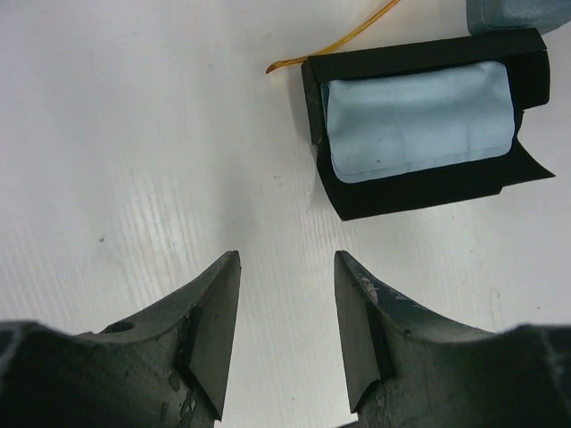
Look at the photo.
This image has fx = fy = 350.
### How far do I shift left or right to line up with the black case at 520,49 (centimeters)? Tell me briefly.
Best guess: 15.5 cm right.

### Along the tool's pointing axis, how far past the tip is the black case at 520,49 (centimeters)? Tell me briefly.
14.7 cm from the fingertips.

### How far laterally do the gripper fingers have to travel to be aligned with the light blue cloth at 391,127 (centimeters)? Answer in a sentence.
It's 7.1 cm right.

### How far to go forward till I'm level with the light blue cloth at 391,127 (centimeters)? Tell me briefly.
Roughly 11.2 cm.

